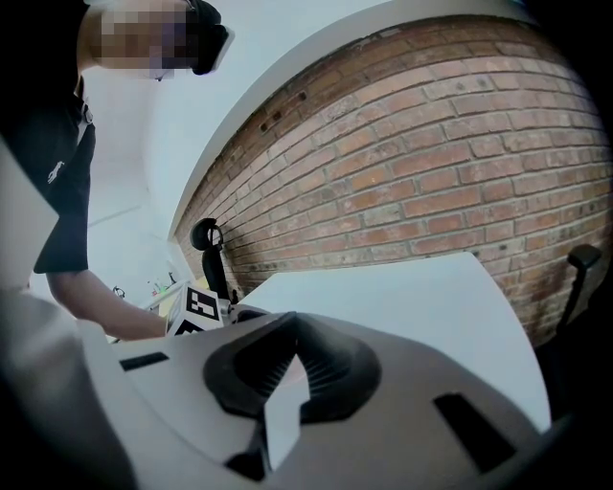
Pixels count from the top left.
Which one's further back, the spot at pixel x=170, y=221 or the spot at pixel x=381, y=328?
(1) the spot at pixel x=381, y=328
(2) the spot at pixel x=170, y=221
(2) the spot at pixel x=170, y=221
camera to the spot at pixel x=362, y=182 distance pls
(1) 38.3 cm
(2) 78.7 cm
(1) 38.3 cm
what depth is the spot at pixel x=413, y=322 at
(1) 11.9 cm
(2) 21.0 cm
(2) 21.0 cm
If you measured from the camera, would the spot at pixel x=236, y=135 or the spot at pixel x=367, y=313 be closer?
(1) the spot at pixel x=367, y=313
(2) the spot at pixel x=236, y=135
(1) the spot at pixel x=367, y=313
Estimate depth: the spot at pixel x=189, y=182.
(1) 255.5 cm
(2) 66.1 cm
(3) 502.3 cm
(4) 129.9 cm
(2) 66.1 cm
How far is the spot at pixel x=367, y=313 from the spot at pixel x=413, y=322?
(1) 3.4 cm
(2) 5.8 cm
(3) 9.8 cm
(3) 9.8 cm
